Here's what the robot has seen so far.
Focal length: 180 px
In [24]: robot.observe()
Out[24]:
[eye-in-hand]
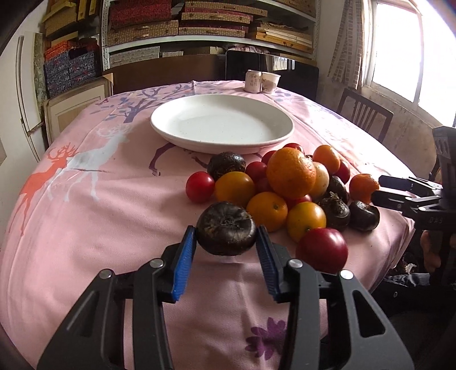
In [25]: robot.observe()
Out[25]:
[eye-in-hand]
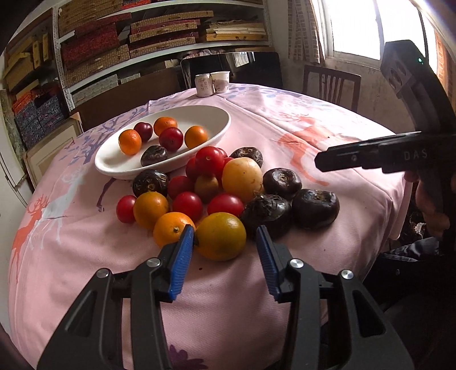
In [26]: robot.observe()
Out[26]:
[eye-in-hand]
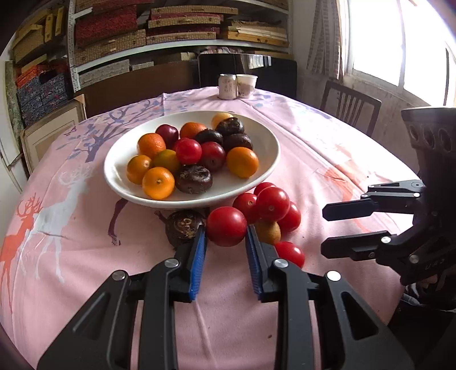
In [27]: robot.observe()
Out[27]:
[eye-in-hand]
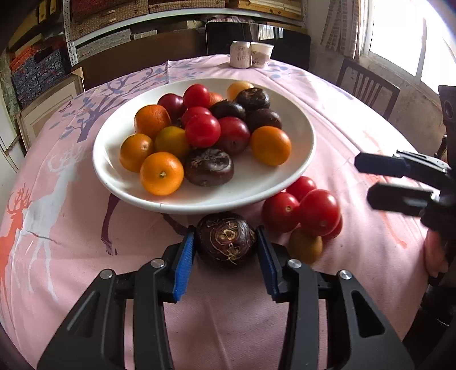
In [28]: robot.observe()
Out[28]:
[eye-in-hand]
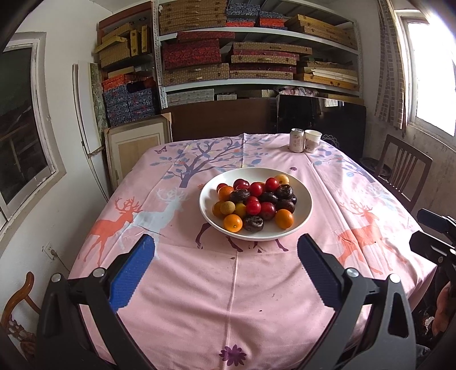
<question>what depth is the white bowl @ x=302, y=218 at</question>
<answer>About 332 millimeters</answer>
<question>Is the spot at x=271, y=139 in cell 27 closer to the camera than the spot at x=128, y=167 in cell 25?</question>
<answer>Yes</answer>
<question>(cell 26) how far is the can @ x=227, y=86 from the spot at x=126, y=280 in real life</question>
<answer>About 602 millimeters</answer>
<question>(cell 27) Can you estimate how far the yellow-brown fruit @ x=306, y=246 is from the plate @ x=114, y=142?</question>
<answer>About 221 millimeters</answer>
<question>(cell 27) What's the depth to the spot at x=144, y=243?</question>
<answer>About 126 millimeters</answer>
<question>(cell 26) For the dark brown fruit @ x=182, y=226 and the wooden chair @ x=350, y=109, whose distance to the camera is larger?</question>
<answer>The wooden chair</answer>
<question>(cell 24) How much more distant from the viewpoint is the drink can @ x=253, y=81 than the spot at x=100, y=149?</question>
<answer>About 320 millimeters</answer>
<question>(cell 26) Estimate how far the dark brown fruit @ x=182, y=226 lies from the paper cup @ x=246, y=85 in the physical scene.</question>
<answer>About 555 millimeters</answer>
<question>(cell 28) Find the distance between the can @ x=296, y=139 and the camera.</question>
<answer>About 648 millimeters</answer>
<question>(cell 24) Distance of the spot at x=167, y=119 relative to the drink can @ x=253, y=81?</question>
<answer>About 438 millimeters</answer>
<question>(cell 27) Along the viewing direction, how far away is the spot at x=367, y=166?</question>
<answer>About 114 millimeters</answer>
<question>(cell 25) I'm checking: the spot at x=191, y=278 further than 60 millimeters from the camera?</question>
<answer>Yes</answer>
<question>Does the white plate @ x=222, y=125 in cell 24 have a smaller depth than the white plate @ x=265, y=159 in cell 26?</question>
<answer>No</answer>
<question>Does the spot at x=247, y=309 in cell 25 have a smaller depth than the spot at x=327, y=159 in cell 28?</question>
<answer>Yes</answer>
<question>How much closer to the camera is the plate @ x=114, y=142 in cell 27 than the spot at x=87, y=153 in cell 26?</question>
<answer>119 millimeters</answer>
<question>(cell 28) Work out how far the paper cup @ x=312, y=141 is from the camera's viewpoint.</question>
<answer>About 632 millimeters</answer>
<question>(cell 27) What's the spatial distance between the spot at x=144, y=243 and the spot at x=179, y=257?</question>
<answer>About 62 millimeters</answer>
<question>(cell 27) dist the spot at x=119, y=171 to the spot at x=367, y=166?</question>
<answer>About 228 millimeters</answer>
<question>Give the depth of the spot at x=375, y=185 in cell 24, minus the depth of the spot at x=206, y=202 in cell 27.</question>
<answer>29 millimeters</answer>
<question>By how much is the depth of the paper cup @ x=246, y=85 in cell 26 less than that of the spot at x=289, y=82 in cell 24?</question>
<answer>774 millimeters</answer>
